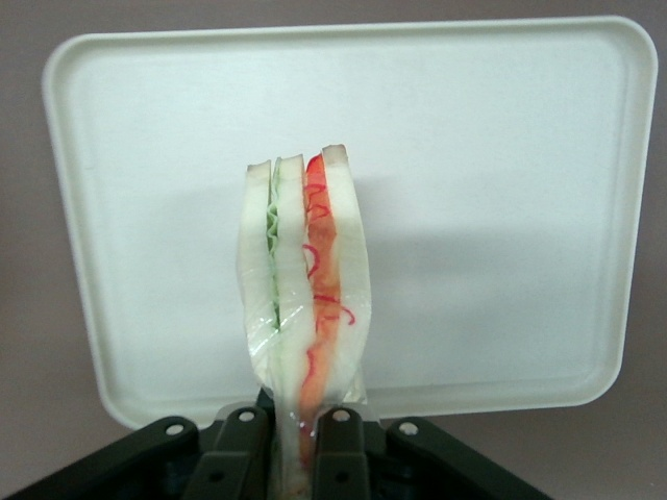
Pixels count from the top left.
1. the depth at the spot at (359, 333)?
Its depth is about 134 mm.
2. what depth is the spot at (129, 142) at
Roughly 259 mm from the viewpoint.
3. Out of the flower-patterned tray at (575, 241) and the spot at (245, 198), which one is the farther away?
I don't see the flower-patterned tray anywhere in the frame.
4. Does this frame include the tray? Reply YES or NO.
YES.
